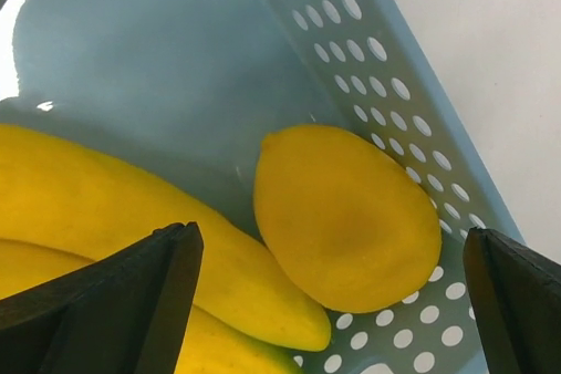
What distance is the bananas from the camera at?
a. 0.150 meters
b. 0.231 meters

a

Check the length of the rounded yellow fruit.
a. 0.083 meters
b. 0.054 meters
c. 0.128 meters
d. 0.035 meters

a

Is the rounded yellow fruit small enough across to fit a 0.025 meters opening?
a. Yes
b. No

b

